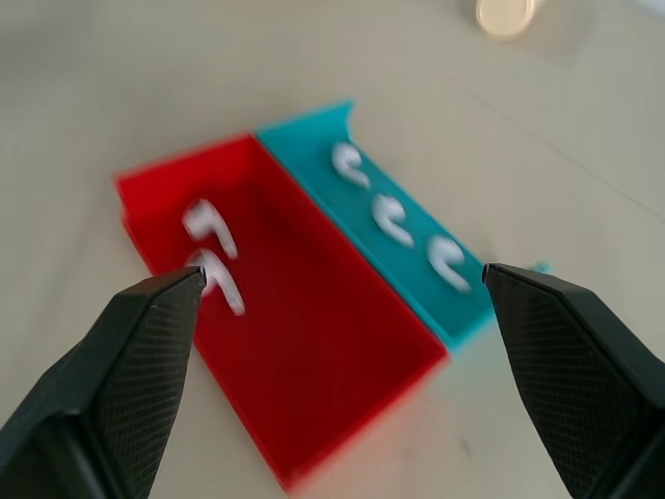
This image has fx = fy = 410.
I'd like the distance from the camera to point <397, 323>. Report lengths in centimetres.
Around 22.1cm
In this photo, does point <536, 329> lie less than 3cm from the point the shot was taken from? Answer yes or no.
No
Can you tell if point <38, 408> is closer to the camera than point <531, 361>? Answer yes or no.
Yes
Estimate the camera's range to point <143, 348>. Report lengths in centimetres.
Around 6.8cm
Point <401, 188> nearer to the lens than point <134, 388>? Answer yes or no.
No
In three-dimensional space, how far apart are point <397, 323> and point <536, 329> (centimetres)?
Around 14.5cm
